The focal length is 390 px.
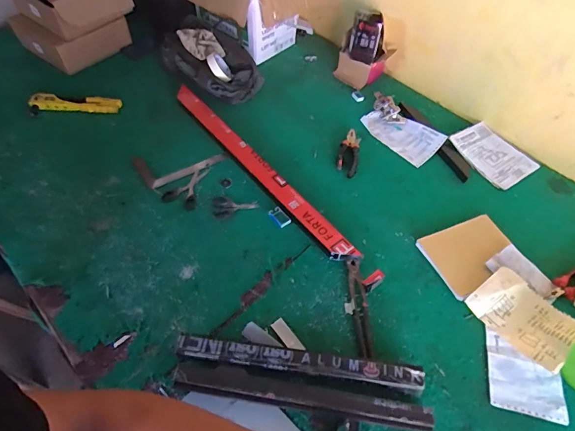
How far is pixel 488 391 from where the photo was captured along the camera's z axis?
2.385 feet

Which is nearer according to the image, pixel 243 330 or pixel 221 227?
pixel 243 330

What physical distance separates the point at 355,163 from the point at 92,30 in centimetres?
95.2

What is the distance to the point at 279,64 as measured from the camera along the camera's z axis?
1.339 metres

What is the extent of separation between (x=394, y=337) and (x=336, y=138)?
22.64 inches

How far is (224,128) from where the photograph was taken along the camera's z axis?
3.577ft

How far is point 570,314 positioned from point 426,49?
836 millimetres

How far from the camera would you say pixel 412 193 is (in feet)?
3.395

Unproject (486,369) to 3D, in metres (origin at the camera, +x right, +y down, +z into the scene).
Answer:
(0.389, 0.302, 0.754)

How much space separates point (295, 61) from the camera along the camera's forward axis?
1.349m

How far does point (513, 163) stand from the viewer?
42.95 inches

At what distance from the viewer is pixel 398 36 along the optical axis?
1.261 m

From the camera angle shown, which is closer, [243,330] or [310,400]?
[310,400]

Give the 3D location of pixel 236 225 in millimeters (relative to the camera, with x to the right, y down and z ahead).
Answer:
(-122, 24, 941)

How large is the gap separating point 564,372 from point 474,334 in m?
0.164

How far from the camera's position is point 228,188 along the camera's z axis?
100.4 cm

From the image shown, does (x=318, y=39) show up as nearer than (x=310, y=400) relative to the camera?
No

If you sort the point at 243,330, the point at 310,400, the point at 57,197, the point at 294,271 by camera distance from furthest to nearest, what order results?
1. the point at 57,197
2. the point at 294,271
3. the point at 243,330
4. the point at 310,400

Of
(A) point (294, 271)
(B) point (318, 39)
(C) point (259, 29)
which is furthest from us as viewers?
(B) point (318, 39)

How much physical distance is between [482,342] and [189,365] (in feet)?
1.916

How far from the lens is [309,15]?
4.605 feet

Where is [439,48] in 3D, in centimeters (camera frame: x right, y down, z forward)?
(45.6, -50.0, 115.7)

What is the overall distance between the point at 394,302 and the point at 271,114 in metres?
0.671
